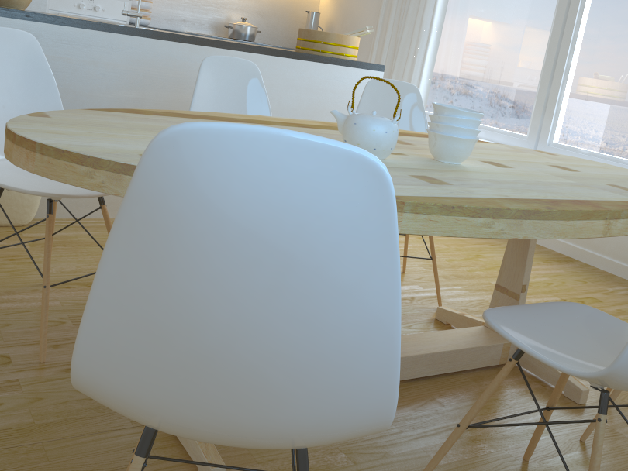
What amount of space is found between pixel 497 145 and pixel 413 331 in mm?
794

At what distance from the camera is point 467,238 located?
13.9 ft

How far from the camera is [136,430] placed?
173 cm

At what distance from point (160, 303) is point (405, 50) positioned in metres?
4.76

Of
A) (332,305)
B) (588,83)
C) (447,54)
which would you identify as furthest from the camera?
(447,54)

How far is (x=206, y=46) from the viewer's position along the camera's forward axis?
11.1 ft

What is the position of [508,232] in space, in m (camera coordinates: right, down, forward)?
(0.41, -0.01, 1.47)

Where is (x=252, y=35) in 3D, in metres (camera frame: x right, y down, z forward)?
(-0.53, -1.73, 5.78)

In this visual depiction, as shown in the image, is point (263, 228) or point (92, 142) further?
point (92, 142)

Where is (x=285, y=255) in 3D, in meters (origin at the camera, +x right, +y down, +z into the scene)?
(-0.03, 0.02, 0.76)

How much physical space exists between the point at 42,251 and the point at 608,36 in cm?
338

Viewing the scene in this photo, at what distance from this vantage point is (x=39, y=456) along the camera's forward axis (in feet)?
5.13

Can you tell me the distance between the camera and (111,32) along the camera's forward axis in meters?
3.11

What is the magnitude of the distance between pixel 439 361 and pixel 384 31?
150 inches

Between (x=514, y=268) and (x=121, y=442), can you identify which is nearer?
(x=121, y=442)

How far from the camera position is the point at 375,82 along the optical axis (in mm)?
3113

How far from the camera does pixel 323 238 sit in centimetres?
76

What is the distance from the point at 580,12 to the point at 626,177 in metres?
2.27

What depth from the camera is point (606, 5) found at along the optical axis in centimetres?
408

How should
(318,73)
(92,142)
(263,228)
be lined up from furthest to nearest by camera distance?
1. (318,73)
2. (92,142)
3. (263,228)

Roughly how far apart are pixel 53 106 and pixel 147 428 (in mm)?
1603

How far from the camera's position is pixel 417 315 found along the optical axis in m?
2.83

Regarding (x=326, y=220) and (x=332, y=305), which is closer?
(x=326, y=220)
